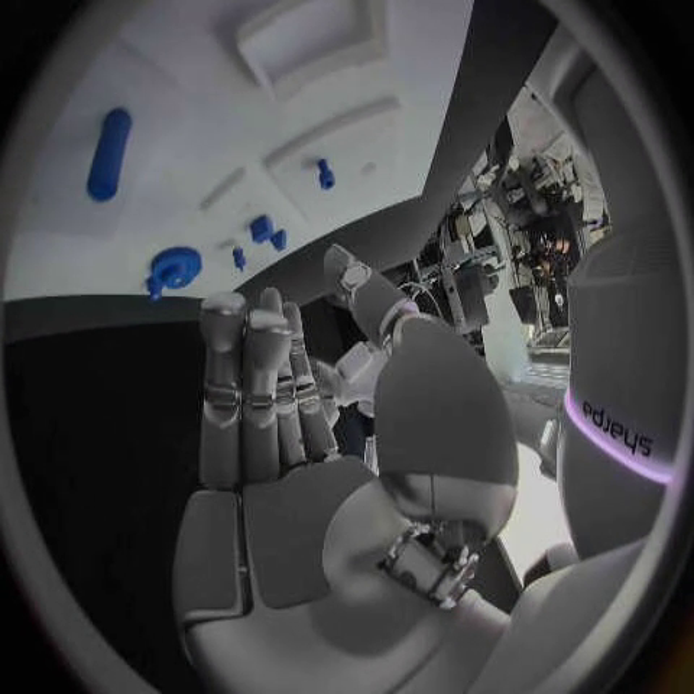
Prompt: How far is the spot at (421, 174) from me, looking through this camera (cm)? A rough figure will do. Don't use digits.
Response: twenty centimetres

Prompt: Guess how far the spot at (278, 138) is from the lens. [cm] A rough figure will do. Don't use digits.
Response: eleven centimetres

Prompt: I want to know how far the spot at (337, 171) is from the spot at (421, 174). [cm] A rough figure will do. Don't use digits.
Response: twelve centimetres

